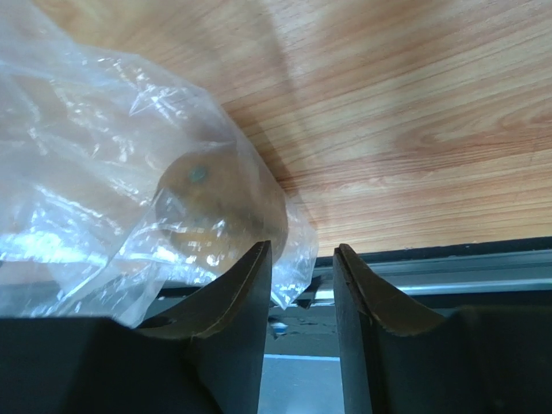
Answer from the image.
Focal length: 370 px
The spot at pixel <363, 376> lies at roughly 6.4 cm from the camera.
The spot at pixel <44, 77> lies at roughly 16.7 cm from the camera.
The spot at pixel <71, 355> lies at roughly 3.4 cm from the camera.
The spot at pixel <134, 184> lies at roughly 20.3 cm from the camera.
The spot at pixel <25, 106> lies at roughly 18.5 cm from the camera.
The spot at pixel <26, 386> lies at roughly 3.2 cm from the camera.
